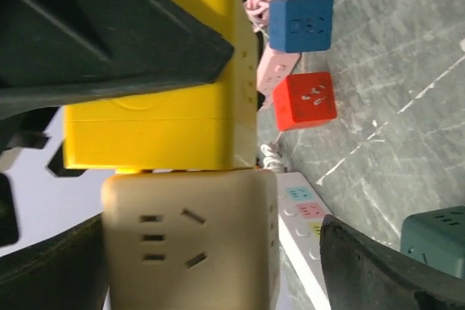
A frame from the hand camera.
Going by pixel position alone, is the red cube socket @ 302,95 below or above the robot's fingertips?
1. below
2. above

2

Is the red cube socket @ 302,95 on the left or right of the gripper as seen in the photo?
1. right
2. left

1

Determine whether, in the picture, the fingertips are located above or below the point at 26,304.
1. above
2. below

1

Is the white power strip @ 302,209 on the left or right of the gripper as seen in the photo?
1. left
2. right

2

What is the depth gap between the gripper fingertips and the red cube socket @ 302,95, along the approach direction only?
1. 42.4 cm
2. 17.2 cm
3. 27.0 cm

3

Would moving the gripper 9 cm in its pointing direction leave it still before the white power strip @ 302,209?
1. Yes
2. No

1

